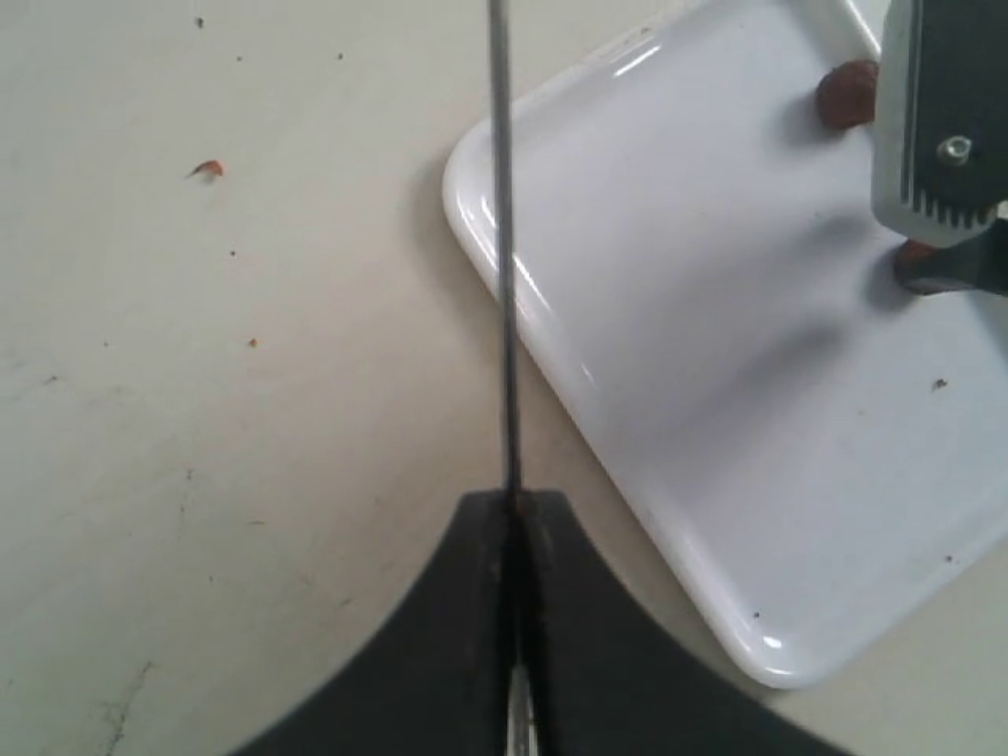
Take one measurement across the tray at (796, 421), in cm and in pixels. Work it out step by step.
Real size ≈ 26.4 cm
Edges: (623, 37), (908, 611)
Size in pixels = √((908 - 623)² + (611 - 37)²) = 641 px
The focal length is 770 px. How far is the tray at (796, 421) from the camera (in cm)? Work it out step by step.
Depth = focal length · real size / size in pixels = 770 · 26.4 / 641 = 31.7 cm
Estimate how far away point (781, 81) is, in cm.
32.8
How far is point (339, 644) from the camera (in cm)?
29.5
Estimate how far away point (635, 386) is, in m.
0.31
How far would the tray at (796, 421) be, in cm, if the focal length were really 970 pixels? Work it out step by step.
Depth = focal length · real size / size in pixels = 970 · 26.4 / 641 = 40.0 cm
